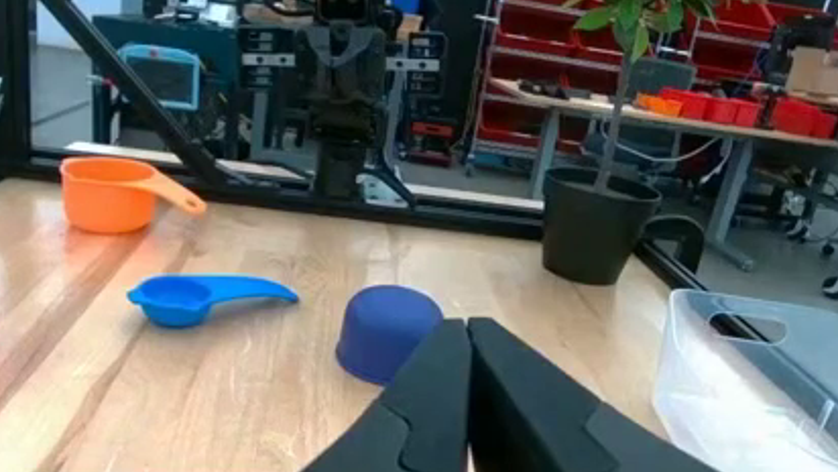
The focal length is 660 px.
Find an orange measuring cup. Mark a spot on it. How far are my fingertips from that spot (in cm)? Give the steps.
Where the fingertips would meet: pixel (462, 345), depth ≈ 10.9 cm
Orange measuring cup: pixel (112, 186), depth ≈ 57.1 cm
Forward = object depth − fingertip depth = 57.1 − 10.9 = 46.2 cm
Right of the fingertips ≈ -25.8 cm
Down from the fingertips ≈ -5.9 cm
Straight-line distance = √(forward² + right² + down²) = √(46.2² + (-25.8)² + (-5.9)²) = 53.2 cm
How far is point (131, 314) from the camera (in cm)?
46.4
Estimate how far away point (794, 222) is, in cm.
406.0
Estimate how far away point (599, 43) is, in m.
3.911
